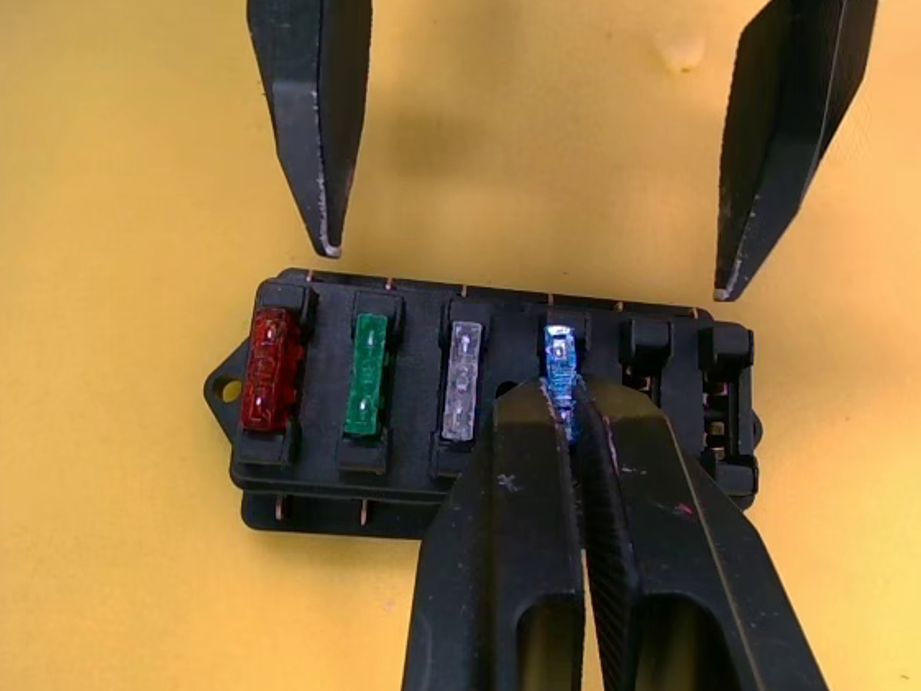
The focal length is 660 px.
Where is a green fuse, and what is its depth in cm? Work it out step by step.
Position in the image: (370, 376)
Opposite edges: (361, 437), (374, 313)
Apparent size = √((374 − 361)² + (437 − 313)²) = 125 px
Physical size ≈ 2.2 cm
Distance = focal length × physical size / apparent size = 660 × 2.2 / 125 = 11.6 cm
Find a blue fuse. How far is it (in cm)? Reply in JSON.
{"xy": [557, 353], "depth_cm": 11.3}
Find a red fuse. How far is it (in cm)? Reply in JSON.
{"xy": [271, 373], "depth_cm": 11.1}
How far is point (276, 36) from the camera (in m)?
0.10
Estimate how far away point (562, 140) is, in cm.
15.7
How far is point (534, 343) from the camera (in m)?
0.12
